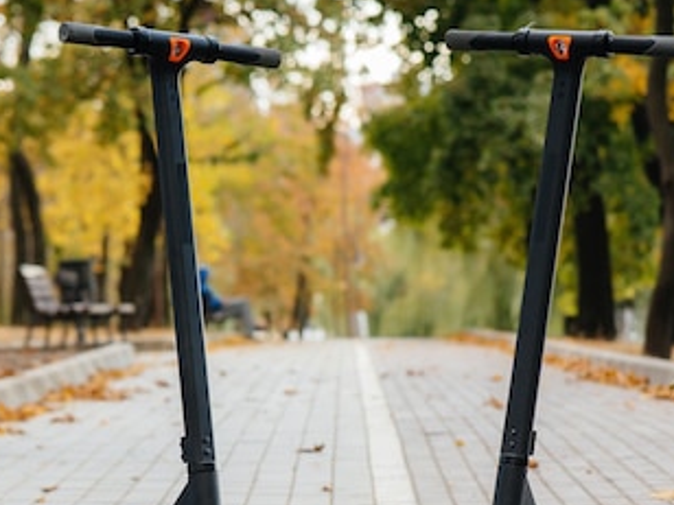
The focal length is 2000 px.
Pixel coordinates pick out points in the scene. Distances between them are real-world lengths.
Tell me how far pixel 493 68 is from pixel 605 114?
1.93 m

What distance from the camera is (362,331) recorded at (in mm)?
75071

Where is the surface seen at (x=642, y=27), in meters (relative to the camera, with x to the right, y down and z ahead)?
(4.03, -2.97, 26.53)

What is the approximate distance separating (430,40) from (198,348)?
28843 mm

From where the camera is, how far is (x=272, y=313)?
78716 millimetres

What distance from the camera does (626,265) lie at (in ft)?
132

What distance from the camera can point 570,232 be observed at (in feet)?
122

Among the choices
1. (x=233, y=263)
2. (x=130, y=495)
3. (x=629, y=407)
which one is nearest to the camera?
(x=130, y=495)

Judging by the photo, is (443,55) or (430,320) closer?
(443,55)

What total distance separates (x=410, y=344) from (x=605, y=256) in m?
4.76

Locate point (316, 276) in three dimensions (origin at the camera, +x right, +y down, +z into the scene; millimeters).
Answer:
(-738, 856, 71192)

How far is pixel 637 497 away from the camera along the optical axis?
994 centimetres

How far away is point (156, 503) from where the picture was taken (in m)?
9.88

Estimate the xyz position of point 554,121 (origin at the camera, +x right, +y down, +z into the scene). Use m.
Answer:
(0.61, -0.37, 5.64)

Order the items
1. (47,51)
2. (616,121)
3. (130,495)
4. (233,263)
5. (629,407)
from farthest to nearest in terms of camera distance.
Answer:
(233,263), (47,51), (616,121), (629,407), (130,495)

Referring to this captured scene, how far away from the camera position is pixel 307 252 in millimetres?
70528

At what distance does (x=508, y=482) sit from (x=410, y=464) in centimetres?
614

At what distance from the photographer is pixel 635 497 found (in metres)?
9.94

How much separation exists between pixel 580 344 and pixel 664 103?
6067 millimetres

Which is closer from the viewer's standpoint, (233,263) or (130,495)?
(130,495)

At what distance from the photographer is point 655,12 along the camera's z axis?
22329 millimetres

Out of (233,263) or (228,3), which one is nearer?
(228,3)

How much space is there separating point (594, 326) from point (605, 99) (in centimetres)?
394
